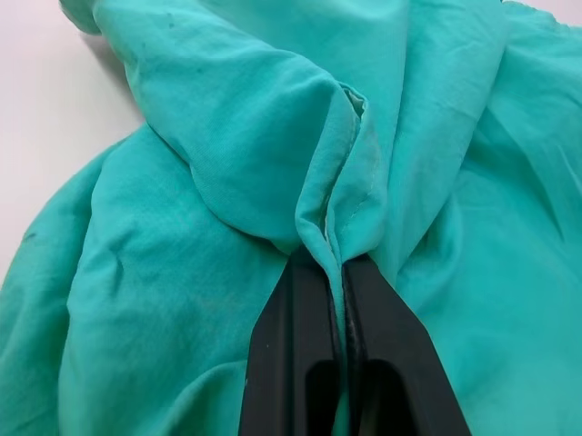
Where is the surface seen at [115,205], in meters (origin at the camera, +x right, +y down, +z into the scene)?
(-0.044, -0.003, 0.092)

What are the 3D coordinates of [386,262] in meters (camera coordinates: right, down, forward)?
(0.025, 0.011, 0.090)

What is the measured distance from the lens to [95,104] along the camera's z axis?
15.1cm

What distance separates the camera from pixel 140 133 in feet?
0.358

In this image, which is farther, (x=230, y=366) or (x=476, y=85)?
(x=476, y=85)

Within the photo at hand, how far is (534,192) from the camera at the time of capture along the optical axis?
0.434 feet

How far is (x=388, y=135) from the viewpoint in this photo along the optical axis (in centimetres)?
9.8

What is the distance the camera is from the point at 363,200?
0.079 metres

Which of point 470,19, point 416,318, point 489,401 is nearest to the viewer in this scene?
point 416,318

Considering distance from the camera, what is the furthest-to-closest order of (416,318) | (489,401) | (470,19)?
(470,19) → (489,401) → (416,318)

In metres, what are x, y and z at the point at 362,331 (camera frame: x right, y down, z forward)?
(0.013, 0.020, 0.062)

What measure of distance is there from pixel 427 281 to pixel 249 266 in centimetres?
5.3

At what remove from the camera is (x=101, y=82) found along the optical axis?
15.7 centimetres

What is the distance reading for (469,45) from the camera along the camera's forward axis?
127mm

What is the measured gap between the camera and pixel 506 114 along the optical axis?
0.442 ft

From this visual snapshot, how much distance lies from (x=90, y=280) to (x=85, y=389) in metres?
0.023

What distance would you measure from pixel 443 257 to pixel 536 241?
0.139ft

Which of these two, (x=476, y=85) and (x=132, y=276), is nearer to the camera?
(x=132, y=276)

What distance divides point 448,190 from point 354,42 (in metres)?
0.057

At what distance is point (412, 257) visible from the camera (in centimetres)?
11.2

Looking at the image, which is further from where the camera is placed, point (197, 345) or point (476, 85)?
point (476, 85)

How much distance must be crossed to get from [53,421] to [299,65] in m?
0.097
